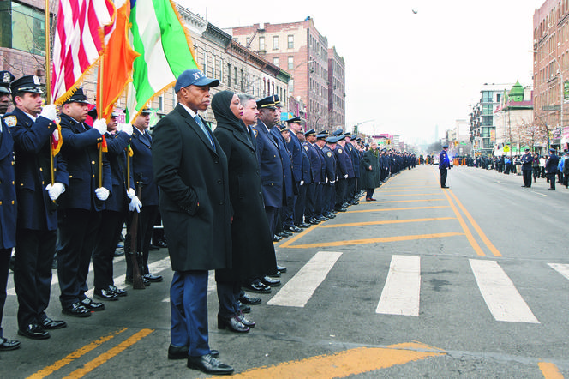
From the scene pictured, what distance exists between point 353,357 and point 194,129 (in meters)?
2.21

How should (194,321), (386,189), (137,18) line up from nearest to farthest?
(194,321) < (137,18) < (386,189)

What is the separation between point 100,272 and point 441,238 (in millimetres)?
6779

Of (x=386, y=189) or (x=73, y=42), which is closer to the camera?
(x=73, y=42)

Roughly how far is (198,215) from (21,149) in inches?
73.0

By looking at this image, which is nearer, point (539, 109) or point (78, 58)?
point (78, 58)

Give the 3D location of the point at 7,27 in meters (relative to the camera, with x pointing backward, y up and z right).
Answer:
(-22.84, 7.07, -12.07)

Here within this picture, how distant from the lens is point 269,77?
5762 centimetres

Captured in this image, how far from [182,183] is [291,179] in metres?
5.25

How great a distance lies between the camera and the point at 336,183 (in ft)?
53.1

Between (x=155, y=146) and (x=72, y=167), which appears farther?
(x=72, y=167)

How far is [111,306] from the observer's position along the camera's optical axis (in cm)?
574

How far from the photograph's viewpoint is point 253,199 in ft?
16.3

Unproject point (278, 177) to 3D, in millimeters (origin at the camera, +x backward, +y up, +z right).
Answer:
(-6855, 151, -84)

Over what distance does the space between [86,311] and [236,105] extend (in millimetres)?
2605

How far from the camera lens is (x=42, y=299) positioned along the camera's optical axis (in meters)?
4.89

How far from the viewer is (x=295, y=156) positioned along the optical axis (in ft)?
38.3

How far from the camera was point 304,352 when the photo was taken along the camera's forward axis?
4336 millimetres

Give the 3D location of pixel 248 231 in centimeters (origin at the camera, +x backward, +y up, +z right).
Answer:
(-488, -39, -33)

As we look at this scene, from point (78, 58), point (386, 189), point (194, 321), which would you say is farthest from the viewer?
point (386, 189)

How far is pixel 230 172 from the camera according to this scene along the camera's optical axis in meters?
5.02

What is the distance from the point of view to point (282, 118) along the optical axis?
43.0 metres

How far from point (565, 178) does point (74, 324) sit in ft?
101
